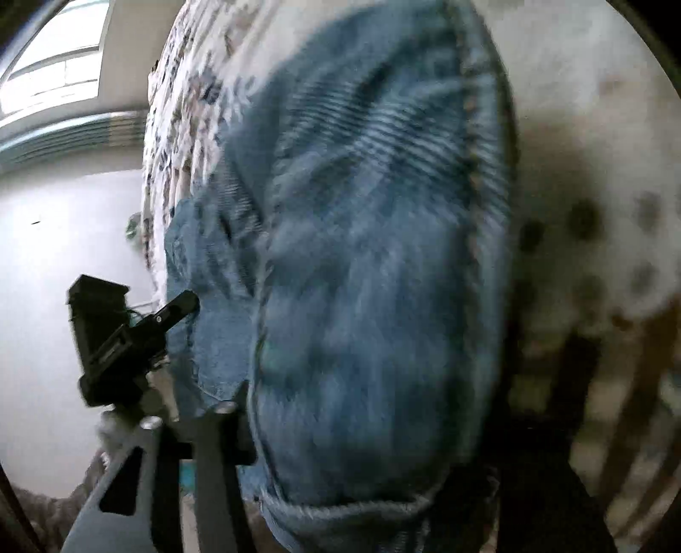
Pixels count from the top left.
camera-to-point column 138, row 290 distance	1681 millimetres
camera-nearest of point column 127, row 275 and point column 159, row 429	Point column 159, row 429
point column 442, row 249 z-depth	61 millimetres
